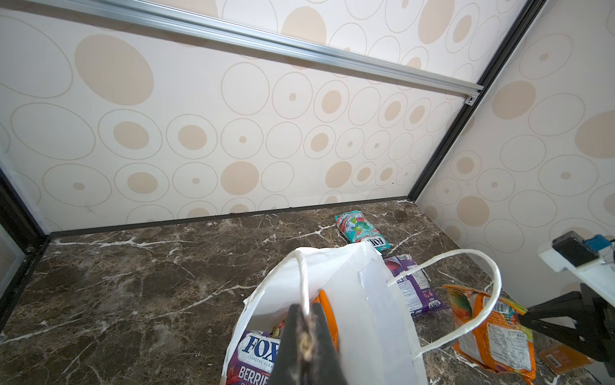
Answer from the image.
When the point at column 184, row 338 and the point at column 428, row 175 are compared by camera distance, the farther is the point at column 428, row 175.
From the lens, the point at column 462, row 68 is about 0.663 m away.
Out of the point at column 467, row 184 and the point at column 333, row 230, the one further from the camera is the point at column 467, row 184.
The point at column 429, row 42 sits 0.568 m from the camera.
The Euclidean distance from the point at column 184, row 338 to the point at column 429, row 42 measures 0.842 m.
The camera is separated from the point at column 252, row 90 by 0.480 m.
